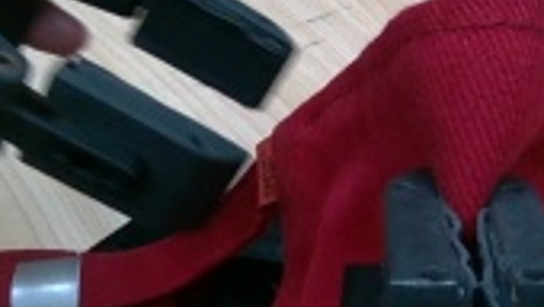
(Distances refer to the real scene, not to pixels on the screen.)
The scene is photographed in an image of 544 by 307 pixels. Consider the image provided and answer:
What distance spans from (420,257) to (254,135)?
0.239 m

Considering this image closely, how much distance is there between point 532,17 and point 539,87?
1.2 cm

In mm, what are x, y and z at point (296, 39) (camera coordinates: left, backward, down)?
(-14, -377, -60)

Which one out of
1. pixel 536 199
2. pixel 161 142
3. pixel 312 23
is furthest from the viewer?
pixel 312 23

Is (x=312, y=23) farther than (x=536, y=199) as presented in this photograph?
Yes

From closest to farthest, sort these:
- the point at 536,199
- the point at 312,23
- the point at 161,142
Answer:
the point at 536,199, the point at 161,142, the point at 312,23

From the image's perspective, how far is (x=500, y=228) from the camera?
0.089 metres

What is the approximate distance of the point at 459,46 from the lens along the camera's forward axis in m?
0.111

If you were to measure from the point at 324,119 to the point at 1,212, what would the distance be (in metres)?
0.186

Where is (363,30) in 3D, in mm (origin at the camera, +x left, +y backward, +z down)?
(-50, -379, -67)

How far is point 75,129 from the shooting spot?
0.162 metres

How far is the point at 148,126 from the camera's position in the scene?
161mm

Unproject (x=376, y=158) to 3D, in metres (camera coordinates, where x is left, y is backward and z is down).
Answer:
(-0.021, -0.141, 0.001)

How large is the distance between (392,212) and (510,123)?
0.079ft

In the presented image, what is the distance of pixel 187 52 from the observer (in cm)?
20.7

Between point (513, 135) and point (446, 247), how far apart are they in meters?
0.029

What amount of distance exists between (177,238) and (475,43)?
11.0cm

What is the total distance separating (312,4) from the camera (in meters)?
0.402

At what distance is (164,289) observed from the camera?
0.202m

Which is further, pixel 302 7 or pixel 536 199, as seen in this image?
pixel 302 7

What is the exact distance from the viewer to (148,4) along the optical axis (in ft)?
0.663

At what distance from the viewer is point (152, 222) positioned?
17.6 centimetres
